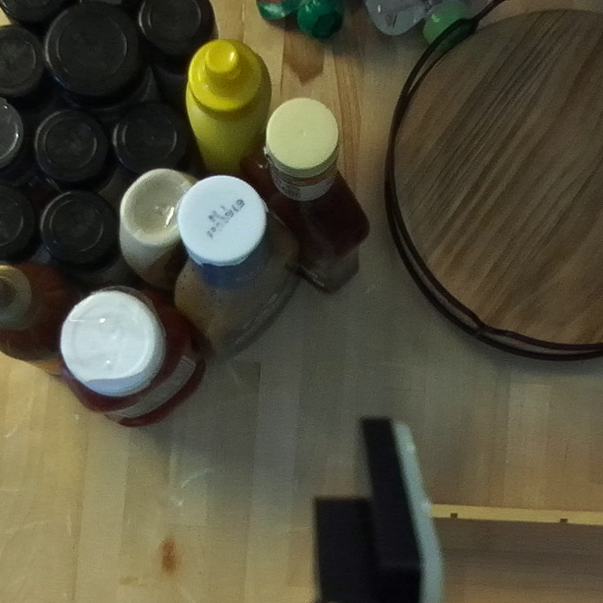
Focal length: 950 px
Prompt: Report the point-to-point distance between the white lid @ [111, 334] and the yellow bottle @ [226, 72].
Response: 15.1 cm.

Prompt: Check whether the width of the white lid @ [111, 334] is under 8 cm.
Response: Yep.

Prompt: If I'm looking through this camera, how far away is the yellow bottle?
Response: 50.0 cm.

